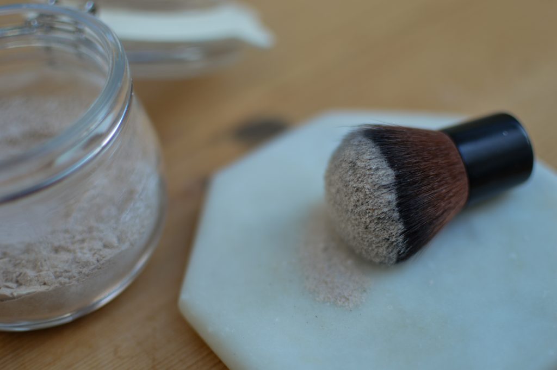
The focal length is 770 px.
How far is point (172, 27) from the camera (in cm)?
29.7
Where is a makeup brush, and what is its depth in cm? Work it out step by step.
Pixel: (419, 180)
Edges: (330, 213), (529, 140)
Span in pixels = √((529 − 330)² + (213 − 140)²) = 212 px
Actual span ≈ 6.3 cm
Distance = focal length × actual span / span in pixels = 770 × 6.3 / 212 = 22.9 cm
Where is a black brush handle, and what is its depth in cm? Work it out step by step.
Pixel: (493, 154)
Edges: (482, 117), (503, 190)
Span in pixels = √((503 − 482)² + (190 − 117)²) = 76 px
Actual span ≈ 2.4 cm
Distance = focal length × actual span / span in pixels = 770 × 2.4 / 76 = 24.3 cm
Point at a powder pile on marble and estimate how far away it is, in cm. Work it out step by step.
Pixel: (331, 264)
Edges: (310, 216), (350, 307)
Span in pixels = √((350 − 310)² + (307 − 216)²) = 99 px
Actual span ≈ 3.1 cm
Distance = focal length × actual span / span in pixels = 770 × 3.1 / 99 = 24.1 cm
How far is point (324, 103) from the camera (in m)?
0.315
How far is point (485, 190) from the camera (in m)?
0.243
